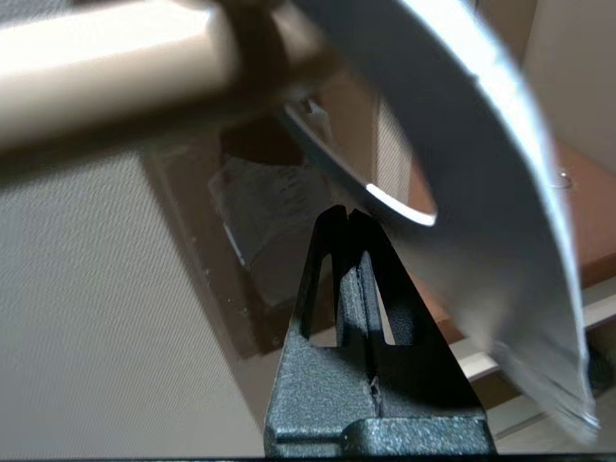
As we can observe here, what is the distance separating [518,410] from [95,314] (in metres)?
1.01

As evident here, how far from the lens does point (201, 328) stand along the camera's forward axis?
0.20 meters

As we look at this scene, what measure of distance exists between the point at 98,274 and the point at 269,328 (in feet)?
0.25

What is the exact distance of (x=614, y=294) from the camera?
699 millimetres

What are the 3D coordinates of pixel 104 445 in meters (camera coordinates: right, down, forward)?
(-0.112, 0.118, 0.226)

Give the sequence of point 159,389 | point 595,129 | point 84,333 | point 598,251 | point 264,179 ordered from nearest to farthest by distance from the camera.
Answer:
point 264,179
point 84,333
point 159,389
point 598,251
point 595,129

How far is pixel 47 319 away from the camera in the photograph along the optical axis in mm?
165

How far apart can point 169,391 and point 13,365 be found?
2.94 inches

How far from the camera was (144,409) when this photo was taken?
221 mm

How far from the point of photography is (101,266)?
159mm

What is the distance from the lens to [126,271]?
0.539ft

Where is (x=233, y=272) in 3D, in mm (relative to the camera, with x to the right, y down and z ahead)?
(-29, 16, 165)

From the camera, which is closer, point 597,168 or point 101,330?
point 101,330

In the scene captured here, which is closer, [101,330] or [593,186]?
[101,330]

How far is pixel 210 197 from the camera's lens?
14.2 centimetres

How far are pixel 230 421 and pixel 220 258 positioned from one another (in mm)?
150

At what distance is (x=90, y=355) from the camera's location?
18.4 centimetres

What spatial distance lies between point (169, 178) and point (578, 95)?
914 mm

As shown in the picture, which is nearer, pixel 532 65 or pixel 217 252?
pixel 217 252

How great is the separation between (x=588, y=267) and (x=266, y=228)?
68.6cm

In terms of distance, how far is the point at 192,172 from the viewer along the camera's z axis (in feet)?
0.44

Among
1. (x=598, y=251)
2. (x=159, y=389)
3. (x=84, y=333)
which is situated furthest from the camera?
(x=598, y=251)

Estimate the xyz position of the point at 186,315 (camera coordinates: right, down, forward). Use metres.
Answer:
(-0.056, 0.038, 0.190)
